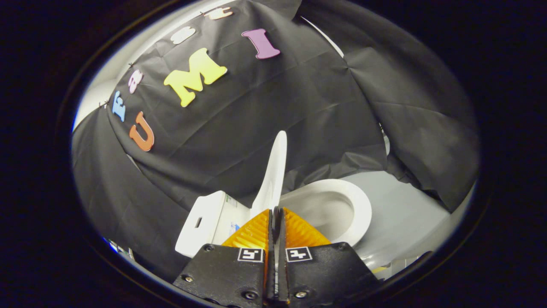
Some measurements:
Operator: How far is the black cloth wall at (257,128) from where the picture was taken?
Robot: 0.896 m
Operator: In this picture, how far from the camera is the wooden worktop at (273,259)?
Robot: not in view
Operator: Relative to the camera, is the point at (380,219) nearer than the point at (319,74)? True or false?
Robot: true
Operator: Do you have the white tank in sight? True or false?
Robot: true
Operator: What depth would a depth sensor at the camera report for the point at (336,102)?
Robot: 0.787 m
